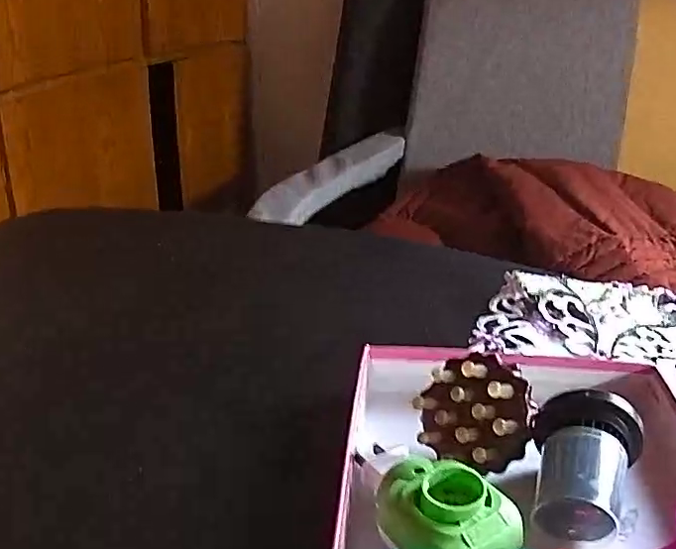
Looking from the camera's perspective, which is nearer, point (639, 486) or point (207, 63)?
point (639, 486)

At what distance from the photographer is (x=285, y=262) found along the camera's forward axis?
562 mm

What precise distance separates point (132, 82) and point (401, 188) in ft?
1.841

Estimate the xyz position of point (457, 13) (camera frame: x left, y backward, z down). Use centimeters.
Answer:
(-20.8, -104.7, -49.6)

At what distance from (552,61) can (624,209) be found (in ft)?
1.104

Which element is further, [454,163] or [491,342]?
[454,163]

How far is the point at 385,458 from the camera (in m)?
0.277

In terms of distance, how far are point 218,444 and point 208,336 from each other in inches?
4.93

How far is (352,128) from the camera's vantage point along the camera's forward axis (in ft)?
3.990

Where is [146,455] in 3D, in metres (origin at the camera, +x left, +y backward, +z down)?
(0.111, -0.326, 0.099)

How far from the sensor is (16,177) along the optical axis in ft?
2.966

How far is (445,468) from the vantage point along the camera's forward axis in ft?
0.815

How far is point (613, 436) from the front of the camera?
0.863 ft

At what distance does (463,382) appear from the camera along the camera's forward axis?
30.4cm

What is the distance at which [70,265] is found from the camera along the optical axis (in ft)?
1.926

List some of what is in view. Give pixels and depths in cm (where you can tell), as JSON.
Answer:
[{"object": "green cap", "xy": [449, 508], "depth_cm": 22.5}, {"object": "pink-rimmed box", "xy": [348, 543]}, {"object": "dark round table", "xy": [57, 393], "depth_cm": 38.5}, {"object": "brown peg brush", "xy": [474, 408], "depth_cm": 28.2}]

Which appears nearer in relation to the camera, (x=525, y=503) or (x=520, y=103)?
(x=525, y=503)

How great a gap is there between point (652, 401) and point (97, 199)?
102.2 cm
